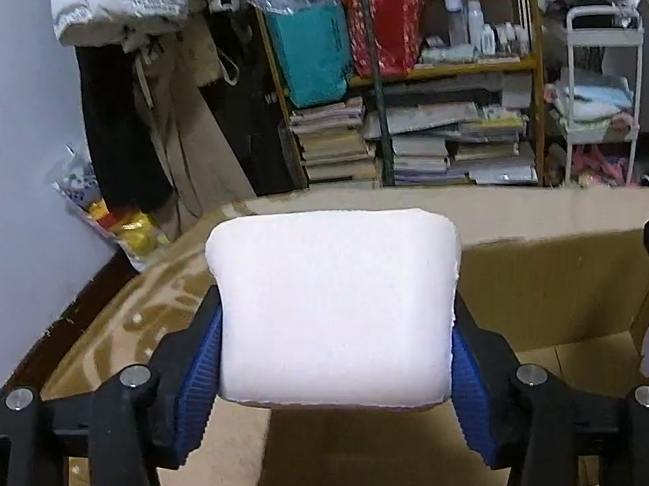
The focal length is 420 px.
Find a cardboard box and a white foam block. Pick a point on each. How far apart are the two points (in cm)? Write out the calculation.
Cardboard box: at (573, 305), depth ≈ 24.4 cm
White foam block: at (336, 302), depth ≈ 9.9 cm
Offset in the image plane ≈ 17.2 cm
Depth offset = 24.4 − 9.9 = 14.5 cm
Total distance = √(offset in the image plane² + depth offset²) = √(17.2² + 14.5²) = 22.5 cm
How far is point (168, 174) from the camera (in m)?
1.078
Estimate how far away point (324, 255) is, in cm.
10.5
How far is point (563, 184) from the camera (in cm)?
98.7
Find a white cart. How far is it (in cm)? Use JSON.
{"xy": [576, 38], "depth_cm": 72.8}
